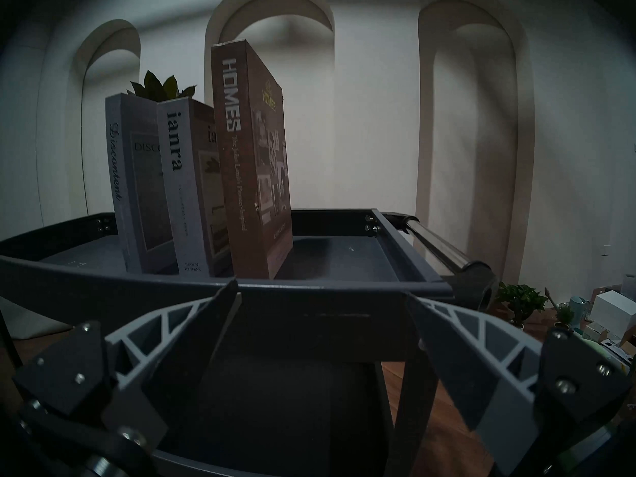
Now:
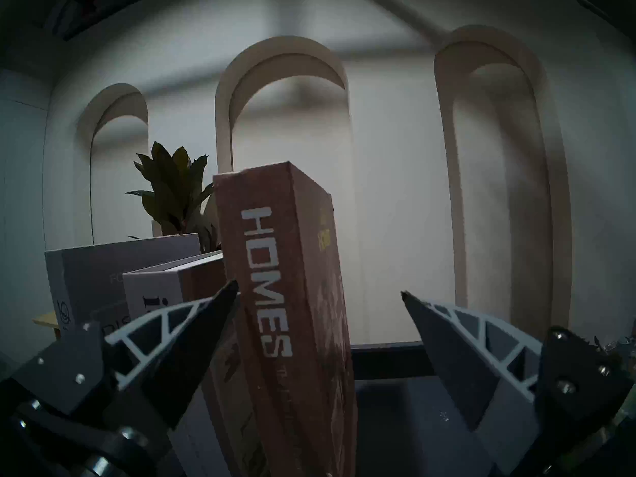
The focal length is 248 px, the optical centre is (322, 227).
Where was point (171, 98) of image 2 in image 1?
[164, 31]
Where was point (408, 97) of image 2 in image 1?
[390, 44]
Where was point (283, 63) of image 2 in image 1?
[275, 2]
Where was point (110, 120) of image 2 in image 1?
[103, 54]
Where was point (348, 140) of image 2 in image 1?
[331, 80]
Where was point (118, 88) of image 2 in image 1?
[113, 25]
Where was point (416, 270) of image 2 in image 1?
[381, 206]
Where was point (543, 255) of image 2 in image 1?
[502, 208]
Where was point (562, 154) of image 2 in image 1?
[532, 116]
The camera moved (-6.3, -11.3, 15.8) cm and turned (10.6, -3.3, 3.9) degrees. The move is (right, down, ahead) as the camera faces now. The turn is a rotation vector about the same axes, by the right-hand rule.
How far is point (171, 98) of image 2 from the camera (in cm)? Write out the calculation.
Same point in image 1: (164, 31)
Lens distortion: too large to triangulate
Estimated depth ~ 143.7 cm
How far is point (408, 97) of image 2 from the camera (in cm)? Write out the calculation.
Same point in image 1: (390, 44)
Lens distortion: too large to triangulate
Estimated depth ~ 130.8 cm
